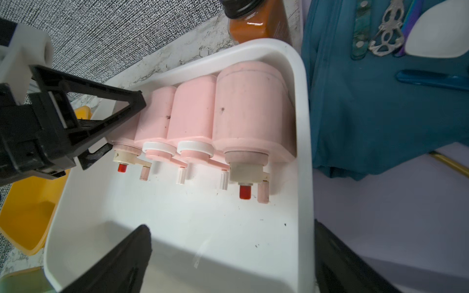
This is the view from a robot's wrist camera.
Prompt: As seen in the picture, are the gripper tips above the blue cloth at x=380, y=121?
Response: No.

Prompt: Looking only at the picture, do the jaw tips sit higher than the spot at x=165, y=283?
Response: Yes.

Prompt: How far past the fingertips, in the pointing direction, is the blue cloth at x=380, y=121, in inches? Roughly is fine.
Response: 2 in.

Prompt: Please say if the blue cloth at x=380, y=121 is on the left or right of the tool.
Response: Right.

